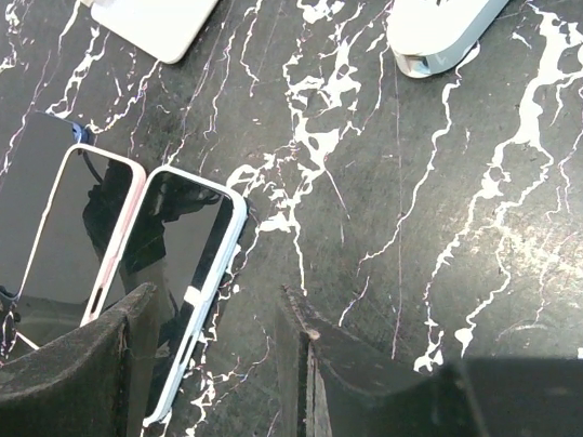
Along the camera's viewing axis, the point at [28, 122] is 37.2 cm out.
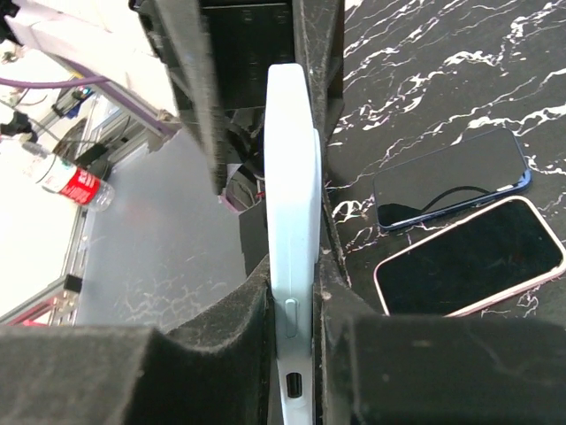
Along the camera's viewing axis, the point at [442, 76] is 43.9 cm out.
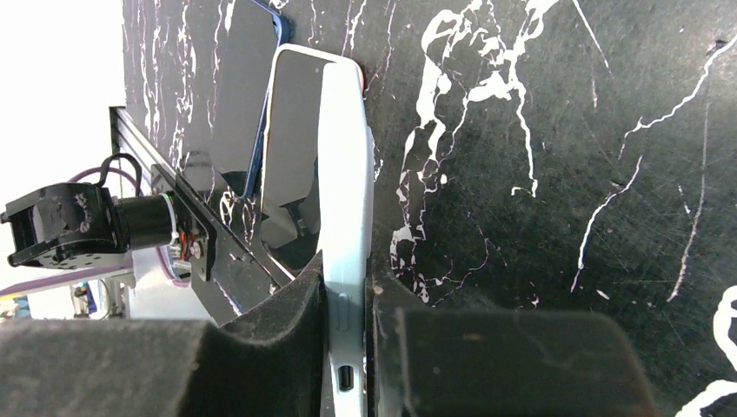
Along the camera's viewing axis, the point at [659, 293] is 12.3 cm out.
